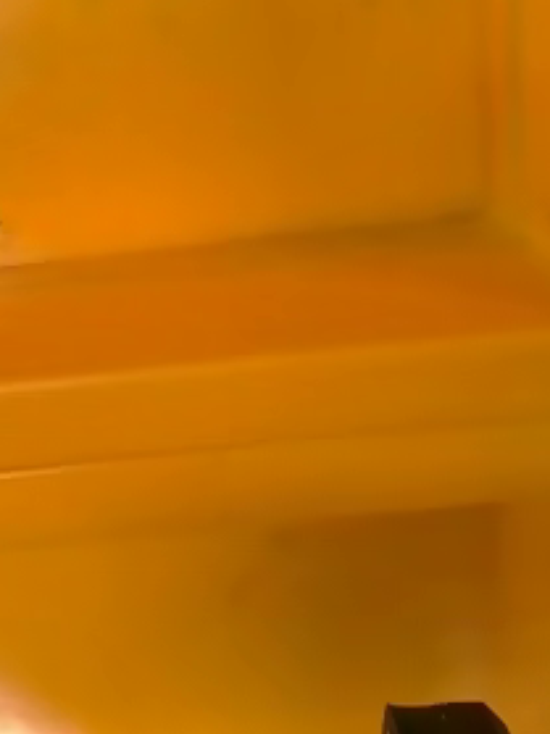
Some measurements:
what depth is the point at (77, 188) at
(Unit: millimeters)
Approximately 221 millimeters.
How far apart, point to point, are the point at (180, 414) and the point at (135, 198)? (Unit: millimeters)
Approximately 69 millimeters.
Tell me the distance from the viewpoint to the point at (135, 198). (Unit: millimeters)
Approximately 223 millimeters.
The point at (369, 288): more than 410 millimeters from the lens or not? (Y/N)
N.
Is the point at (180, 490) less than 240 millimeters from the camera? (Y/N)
Y.
